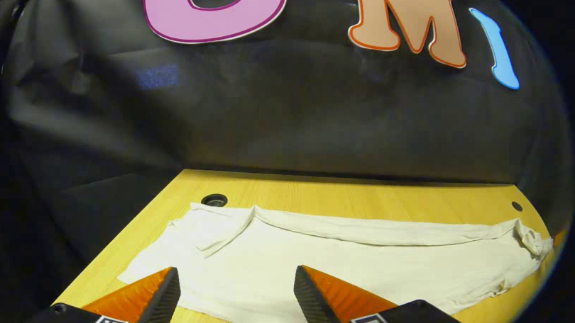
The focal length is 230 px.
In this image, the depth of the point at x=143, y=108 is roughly 45 cm.
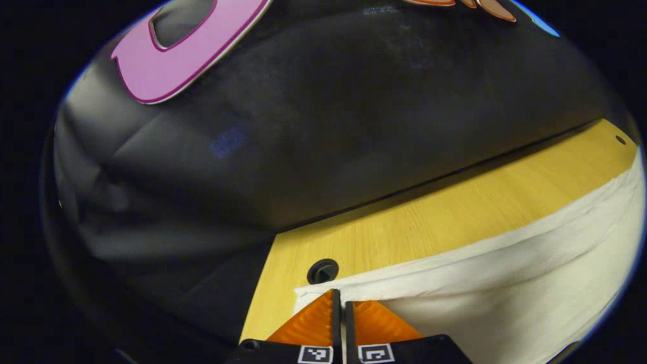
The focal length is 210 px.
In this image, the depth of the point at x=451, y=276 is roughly 10 cm.
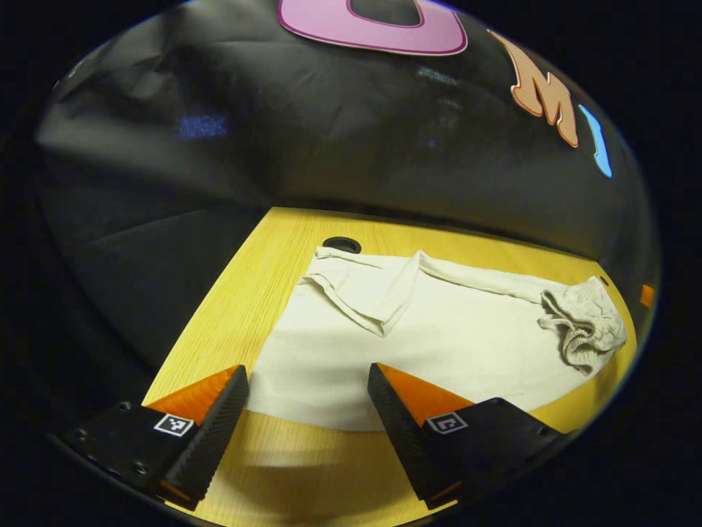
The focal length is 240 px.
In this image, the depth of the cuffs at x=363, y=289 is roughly 24 cm.
